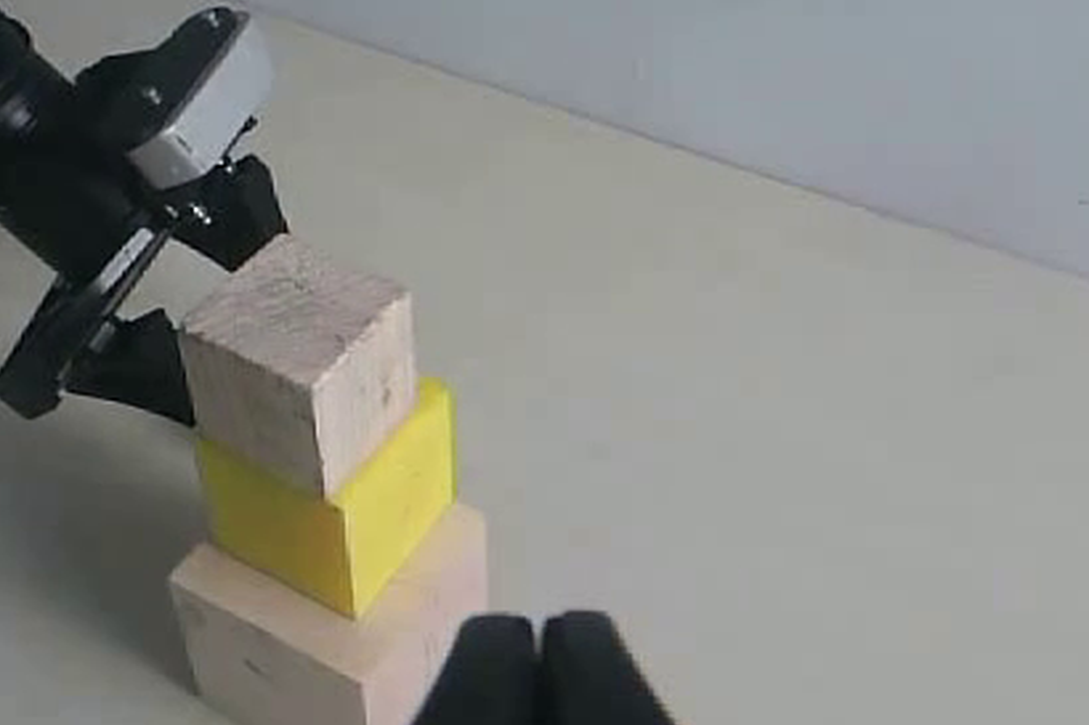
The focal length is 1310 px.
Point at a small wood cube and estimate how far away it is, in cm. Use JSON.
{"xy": [298, 346], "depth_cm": 37.1}
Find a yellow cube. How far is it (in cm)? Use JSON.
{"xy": [341, 545], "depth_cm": 40.7}
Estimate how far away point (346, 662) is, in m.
0.43
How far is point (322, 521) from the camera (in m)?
0.41
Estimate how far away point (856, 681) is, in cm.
51.4
